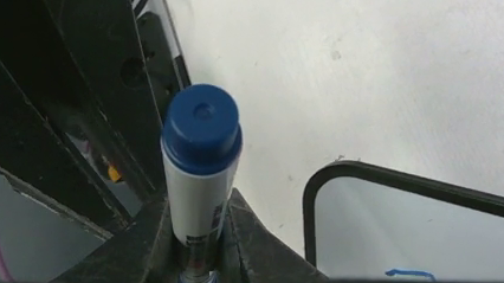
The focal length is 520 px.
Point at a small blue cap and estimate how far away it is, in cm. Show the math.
Pixel: (202, 137)
Edges: (202, 84), (202, 174)
Span in pixels = 174 - 84 = 90 px
Actual span: about 1.5 cm
Depth = focal length * actual span / span in pixels = 520 * 1.5 / 90 = 8.7 cm
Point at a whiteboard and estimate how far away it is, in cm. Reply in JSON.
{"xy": [394, 236], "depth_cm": 20.1}
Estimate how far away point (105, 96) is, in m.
0.136
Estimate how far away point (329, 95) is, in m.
0.412
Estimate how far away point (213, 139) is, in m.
0.082
